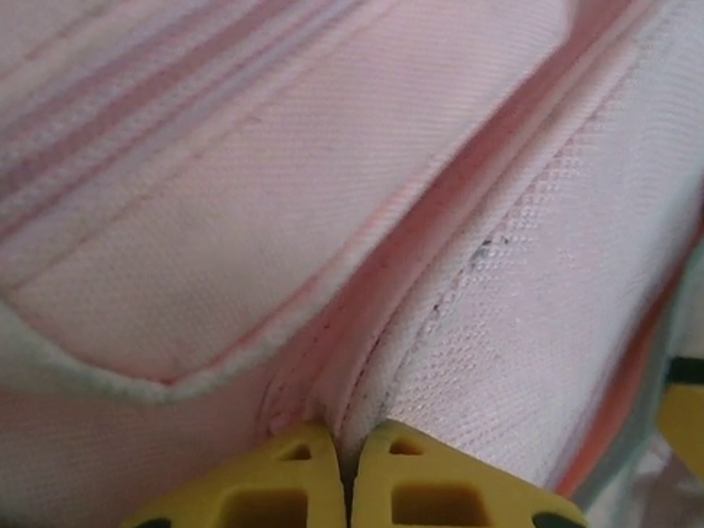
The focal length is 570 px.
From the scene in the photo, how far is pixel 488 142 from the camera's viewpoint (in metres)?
0.100

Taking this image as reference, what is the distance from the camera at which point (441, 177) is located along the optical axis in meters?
0.097

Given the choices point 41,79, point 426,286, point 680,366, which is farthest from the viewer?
point 680,366

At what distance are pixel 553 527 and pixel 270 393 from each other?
0.166 feet

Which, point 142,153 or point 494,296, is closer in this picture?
point 142,153

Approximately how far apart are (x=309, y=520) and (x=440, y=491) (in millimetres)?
18

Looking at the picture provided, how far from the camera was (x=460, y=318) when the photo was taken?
93 millimetres

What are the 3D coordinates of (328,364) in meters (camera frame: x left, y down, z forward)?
(0.004, 0.016, 0.094)

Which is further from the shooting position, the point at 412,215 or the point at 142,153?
the point at 412,215

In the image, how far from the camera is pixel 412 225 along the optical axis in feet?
0.311

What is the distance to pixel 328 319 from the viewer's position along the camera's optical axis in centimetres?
9.5

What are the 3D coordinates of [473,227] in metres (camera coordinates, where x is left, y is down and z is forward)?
(-0.020, -0.006, 0.092)

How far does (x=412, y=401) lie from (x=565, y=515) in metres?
0.030

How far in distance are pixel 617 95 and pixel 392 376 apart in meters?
0.070

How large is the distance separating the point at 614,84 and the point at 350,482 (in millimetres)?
86

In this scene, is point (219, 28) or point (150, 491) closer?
point (219, 28)

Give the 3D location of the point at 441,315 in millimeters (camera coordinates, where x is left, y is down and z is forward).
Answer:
(-14, 8, 89)

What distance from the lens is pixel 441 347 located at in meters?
0.092

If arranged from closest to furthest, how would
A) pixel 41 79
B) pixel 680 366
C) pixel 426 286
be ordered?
1. pixel 41 79
2. pixel 426 286
3. pixel 680 366

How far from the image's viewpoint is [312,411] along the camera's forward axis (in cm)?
9.3

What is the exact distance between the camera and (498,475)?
0.074 meters

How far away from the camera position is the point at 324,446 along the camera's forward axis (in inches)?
3.25
